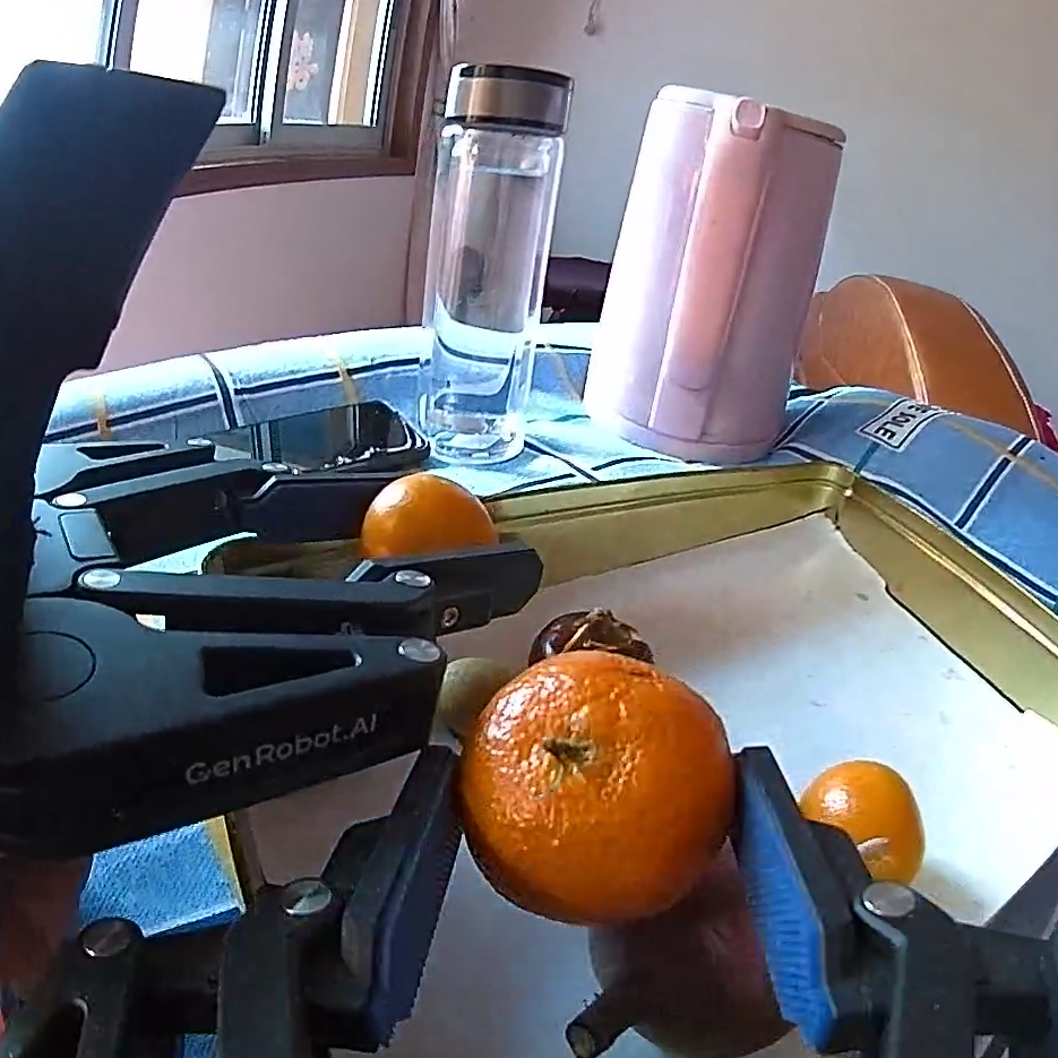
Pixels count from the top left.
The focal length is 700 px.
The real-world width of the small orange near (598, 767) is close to 43 mm.
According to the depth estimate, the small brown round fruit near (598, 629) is 220 mm from the camera.
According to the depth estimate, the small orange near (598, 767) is 99 mm from the camera.
